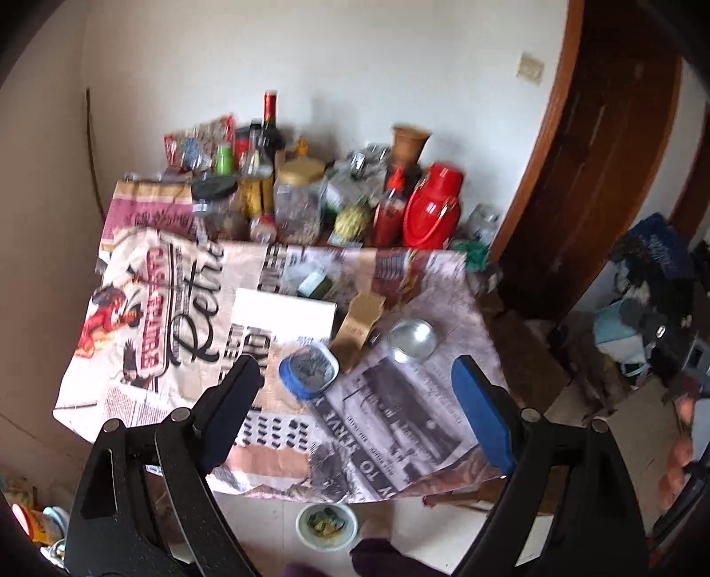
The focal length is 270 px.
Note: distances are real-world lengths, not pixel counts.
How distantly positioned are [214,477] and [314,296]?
0.30m

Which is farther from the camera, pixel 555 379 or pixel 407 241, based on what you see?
pixel 555 379

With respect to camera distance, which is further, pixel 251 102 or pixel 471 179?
pixel 471 179

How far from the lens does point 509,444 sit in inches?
2.39

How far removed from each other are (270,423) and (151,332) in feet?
0.83

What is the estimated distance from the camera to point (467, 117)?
61.8cm

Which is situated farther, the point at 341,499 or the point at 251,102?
the point at 251,102

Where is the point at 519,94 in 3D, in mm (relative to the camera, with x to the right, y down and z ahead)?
(478, -559, 536)

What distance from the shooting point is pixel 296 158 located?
586 mm

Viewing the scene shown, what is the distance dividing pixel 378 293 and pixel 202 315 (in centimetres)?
30.1

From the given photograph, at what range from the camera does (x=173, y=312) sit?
387 mm

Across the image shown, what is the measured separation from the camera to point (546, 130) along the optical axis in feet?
1.94

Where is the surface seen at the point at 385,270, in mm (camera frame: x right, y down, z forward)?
(58, -29, 512)

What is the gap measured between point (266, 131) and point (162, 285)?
37.3 cm

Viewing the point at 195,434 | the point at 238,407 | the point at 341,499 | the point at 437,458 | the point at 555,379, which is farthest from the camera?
the point at 555,379

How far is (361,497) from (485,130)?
890 mm

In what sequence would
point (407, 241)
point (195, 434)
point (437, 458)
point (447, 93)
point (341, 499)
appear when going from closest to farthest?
point (195, 434), point (341, 499), point (437, 458), point (407, 241), point (447, 93)

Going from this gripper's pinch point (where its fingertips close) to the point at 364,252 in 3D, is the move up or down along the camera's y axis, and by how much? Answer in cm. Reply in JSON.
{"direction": "up", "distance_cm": 10.2}

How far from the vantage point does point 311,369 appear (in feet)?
1.01

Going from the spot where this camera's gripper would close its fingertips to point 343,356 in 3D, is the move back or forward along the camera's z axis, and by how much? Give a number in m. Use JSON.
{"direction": "forward", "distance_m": 0.231}

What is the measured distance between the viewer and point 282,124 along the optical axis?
62.6 centimetres

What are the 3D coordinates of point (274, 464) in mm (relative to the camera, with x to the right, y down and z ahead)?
(-95, 210, 263)

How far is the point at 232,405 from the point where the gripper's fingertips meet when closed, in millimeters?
65

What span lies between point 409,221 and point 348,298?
0.19m

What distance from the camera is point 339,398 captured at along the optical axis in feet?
1.09

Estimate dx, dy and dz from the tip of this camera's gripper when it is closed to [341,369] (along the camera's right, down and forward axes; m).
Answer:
(-0.017, 0.078, 0.226)

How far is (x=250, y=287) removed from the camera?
446 millimetres
